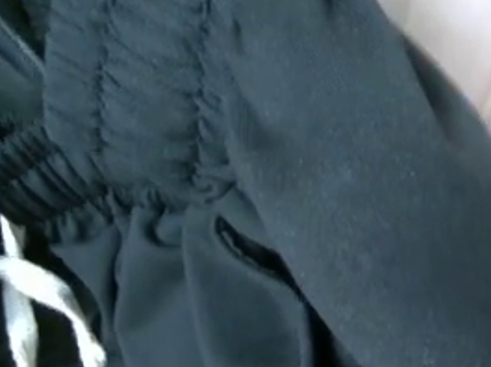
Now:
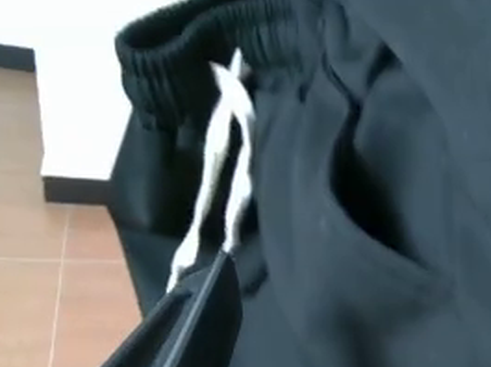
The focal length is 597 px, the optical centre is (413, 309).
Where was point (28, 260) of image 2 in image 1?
out of view
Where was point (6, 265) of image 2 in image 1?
out of view
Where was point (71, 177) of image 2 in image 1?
out of view
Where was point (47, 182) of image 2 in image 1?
out of view
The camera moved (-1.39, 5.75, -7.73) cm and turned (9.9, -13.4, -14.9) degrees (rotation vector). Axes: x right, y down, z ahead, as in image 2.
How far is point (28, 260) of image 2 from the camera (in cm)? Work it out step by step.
Match in image 1: out of view, so can't triangulate
Estimated depth ≈ 146.5 cm
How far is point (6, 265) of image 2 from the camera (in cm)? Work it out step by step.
Match in image 1: out of view, so can't triangulate
Estimated depth ≈ 143.3 cm
